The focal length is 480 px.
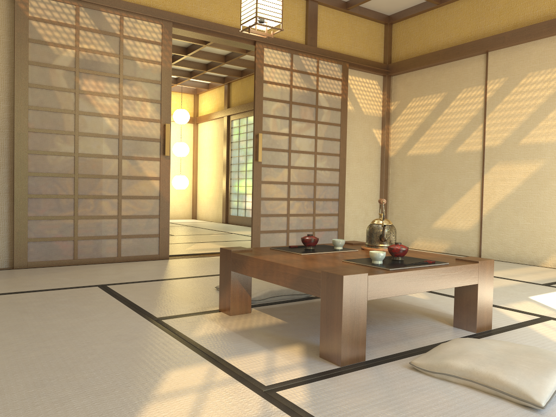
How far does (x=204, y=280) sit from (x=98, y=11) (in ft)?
8.41

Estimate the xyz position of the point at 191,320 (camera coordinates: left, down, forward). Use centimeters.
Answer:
(44, 57, 245)

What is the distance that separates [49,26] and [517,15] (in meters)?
4.46

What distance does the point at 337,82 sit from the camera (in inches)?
227

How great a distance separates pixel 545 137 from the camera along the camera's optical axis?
15.4ft

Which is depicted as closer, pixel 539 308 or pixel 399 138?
pixel 539 308

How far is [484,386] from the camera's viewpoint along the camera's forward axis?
1.61 m

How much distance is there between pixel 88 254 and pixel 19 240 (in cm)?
56

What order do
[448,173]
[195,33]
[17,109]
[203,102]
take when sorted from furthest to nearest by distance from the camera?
[203,102], [448,173], [195,33], [17,109]

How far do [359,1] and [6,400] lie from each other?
545 centimetres

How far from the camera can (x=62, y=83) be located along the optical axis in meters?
4.05

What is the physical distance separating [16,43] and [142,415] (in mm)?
3532

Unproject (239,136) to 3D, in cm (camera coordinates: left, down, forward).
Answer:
(78, -145, 965)

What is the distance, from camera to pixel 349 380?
170 cm

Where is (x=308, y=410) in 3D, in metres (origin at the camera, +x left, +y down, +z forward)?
(-0.09, 0.61, 1.46)

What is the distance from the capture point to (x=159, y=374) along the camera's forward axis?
1.72m

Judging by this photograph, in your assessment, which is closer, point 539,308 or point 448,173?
point 539,308

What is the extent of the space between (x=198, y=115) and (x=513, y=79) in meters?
7.57

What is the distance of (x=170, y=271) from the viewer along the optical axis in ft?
12.8

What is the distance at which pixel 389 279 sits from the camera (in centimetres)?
196

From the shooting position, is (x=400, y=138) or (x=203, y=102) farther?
(x=203, y=102)

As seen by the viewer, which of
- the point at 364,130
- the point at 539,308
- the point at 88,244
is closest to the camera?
the point at 539,308

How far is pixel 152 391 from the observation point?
5.15ft
